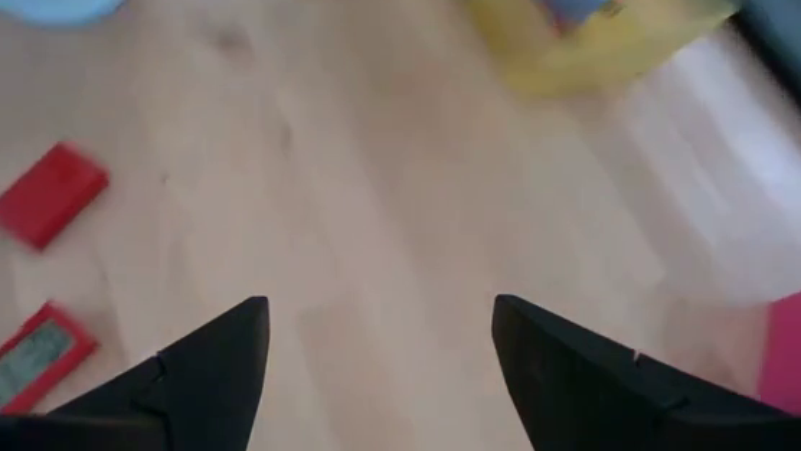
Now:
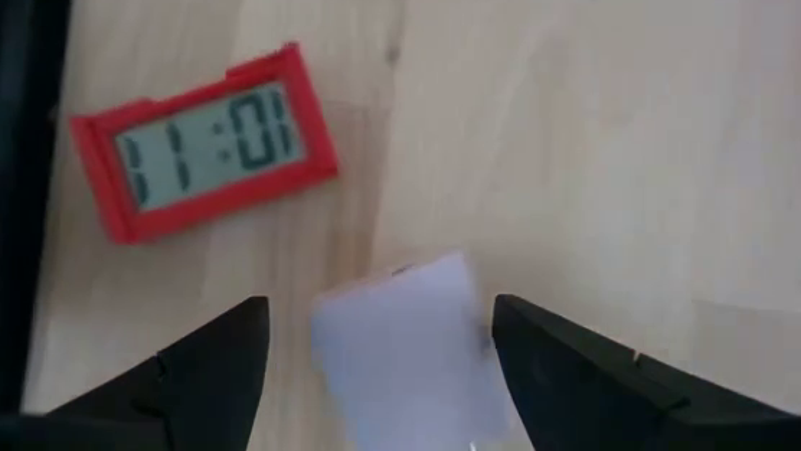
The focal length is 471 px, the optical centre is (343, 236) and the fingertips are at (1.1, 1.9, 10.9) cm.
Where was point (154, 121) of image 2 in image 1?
out of view
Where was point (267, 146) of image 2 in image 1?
[55, 348]
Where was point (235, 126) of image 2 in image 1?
[35, 347]
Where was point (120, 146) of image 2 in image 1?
out of view
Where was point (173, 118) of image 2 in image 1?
[0, 361]
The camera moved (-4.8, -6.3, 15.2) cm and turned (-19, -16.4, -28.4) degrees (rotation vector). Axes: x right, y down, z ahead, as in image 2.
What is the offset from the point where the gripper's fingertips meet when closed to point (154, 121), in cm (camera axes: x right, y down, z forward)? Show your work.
In image 1: out of view, so can't triangulate
Depth by eye ≈ 12.2 cm
Right of the camera = (x − centre x) × depth ÷ focal length = (154 − 343) × 12.2 ÷ 471 = -4.9 cm
Down from the camera = (y − centre y) × depth ÷ focal length = (121 − 236) × 12.2 ÷ 471 = -3.0 cm
From the fingertips = (right, down, depth) − fingertips = (-4.9, -3.0, 12.2) − (1.1, 1.9, 10.9) = (-6.0, -4.9, 1.3) cm
If I closed now, would that point be between the fingertips? no
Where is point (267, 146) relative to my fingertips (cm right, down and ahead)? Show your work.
In image 1: (55, 348)
Lens distortion: small
Without the rotation = (55, 348) rotated by (19, 16.4, 28.4) degrees = (229, 87)
Shift in y = 87 − 146 = -59 px
Pixels from centre = 87 − 236 = -149 px
Depth = (focal length × move down − pixels from centre × move ahead) ÷ shift = (471 × (-6.3) − (-149) × 15.2) ÷ (-59) = (-2967.3 − (-2264.8)) ÷ (-59) = -702.5 ÷ (-59) = 11.9 cm
Right of the camera = (x − centre x) × depth ÷ focal length = (267 − 343) × 11.9 ÷ 471 = -1.9 cm
Down from the camera = (y − centre y) × depth ÷ focal length = (146 − 236) × 11.9 ÷ 471 = -2.3 cm
From the fingertips = (right, down, depth) − fingertips = (-1.9, -2.3, 11.9) − (1.1, 1.9, 10.9) = (-3.0, -4.2, 1.0) cm
If I closed now, would that point be between the fingertips? no
